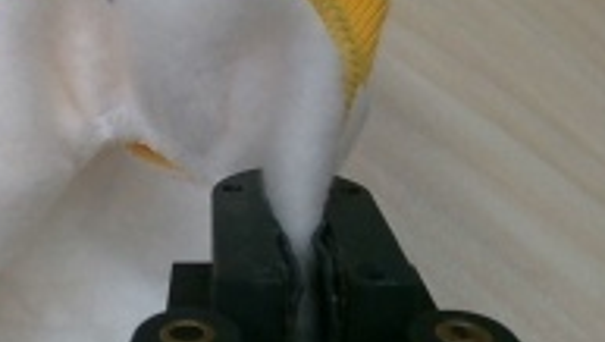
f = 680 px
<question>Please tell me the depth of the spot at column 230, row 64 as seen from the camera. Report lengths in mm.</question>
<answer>approximately 97 millimeters</answer>
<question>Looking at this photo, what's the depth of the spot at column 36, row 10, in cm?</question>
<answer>approximately 10 centimeters</answer>
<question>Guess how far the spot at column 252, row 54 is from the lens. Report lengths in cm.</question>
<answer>approximately 10 centimeters</answer>
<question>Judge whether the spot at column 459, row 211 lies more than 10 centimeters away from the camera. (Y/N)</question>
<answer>Y</answer>
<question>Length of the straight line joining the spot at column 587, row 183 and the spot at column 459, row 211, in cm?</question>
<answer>approximately 3 centimeters</answer>
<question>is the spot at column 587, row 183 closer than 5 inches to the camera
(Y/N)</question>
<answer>N</answer>
